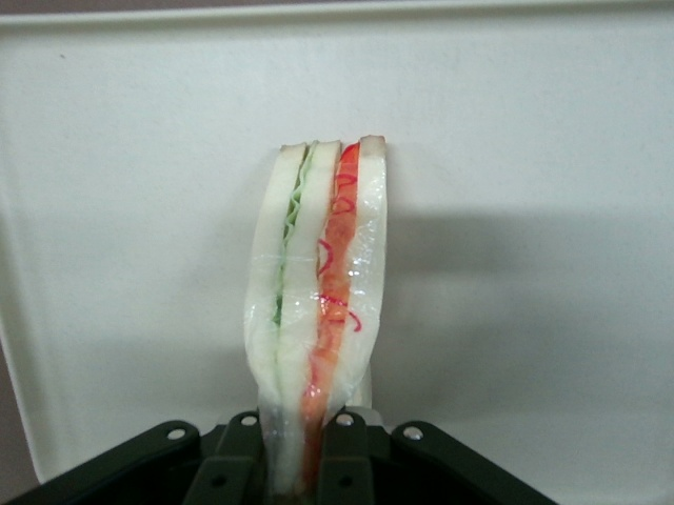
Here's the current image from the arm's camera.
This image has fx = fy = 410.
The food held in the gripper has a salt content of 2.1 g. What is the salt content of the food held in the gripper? Its salt content is 2.1 g.
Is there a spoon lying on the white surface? No, there is no spoon on the white surface.
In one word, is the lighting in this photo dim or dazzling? Dim
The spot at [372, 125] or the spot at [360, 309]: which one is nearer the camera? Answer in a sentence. The spot at [372, 125] and the spot at [360, 309] differ in depth, and the closer of them is the spot at [360, 309].
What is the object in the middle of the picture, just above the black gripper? A wrapped sandwich
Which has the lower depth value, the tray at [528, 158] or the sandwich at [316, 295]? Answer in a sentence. For the tray at [528, 158] versus the sandwich at [316, 295], closer to the camera is the sandwich.
